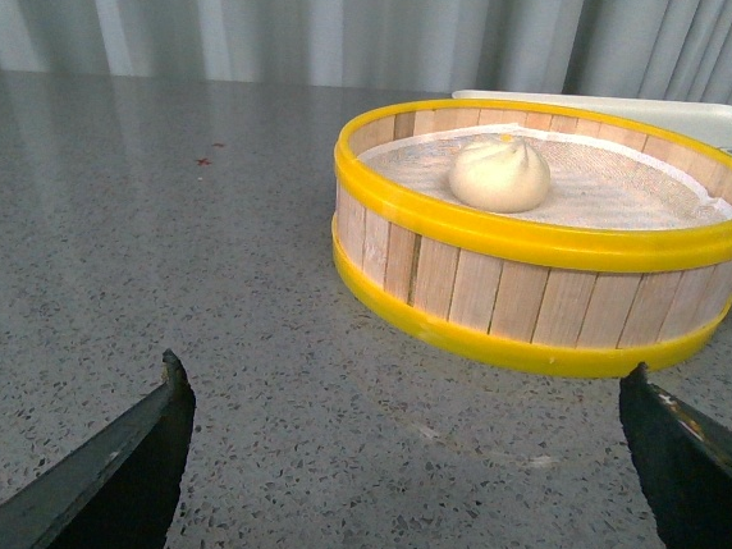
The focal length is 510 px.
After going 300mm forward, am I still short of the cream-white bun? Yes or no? No
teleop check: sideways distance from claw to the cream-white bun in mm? It's 70mm right.
